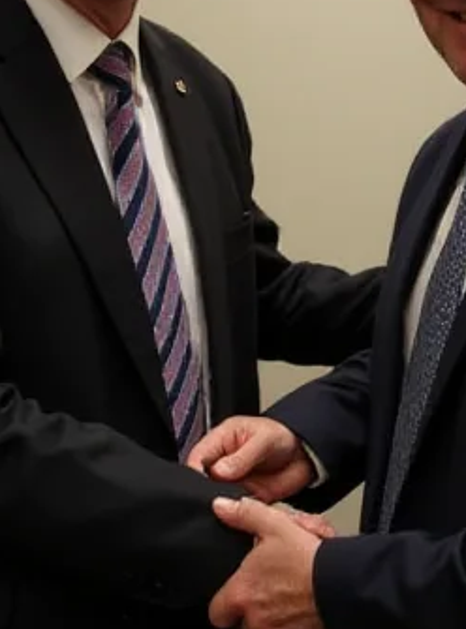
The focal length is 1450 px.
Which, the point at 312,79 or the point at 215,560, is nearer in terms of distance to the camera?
the point at 215,560

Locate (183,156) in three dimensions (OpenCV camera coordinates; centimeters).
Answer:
(-6, -20, 181)

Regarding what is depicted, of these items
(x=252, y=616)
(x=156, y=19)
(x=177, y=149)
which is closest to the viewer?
(x=252, y=616)

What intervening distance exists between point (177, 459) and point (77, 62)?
467mm

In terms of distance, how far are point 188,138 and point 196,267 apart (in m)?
0.19

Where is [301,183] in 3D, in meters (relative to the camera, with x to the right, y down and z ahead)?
(0.15, -0.29, 3.18)

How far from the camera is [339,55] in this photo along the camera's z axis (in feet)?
10.2

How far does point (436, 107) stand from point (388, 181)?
0.63 ft

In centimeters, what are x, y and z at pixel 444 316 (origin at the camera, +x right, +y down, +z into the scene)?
(22, 0, 150)

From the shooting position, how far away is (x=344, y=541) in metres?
1.43

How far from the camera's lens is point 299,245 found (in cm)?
320

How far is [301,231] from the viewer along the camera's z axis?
10.5 feet

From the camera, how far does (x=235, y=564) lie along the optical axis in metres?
1.55

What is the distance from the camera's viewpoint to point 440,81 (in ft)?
10.3

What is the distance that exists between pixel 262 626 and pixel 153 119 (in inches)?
26.2

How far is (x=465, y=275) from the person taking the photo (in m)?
1.50

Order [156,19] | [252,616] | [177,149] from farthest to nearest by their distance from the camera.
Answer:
[156,19] → [177,149] → [252,616]

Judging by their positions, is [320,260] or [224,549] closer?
[224,549]

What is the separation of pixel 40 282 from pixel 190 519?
0.30 meters

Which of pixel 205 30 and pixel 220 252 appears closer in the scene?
pixel 220 252

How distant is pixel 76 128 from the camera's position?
1.61 m

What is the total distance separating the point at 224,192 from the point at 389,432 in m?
0.42

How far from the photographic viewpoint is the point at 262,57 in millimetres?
3128
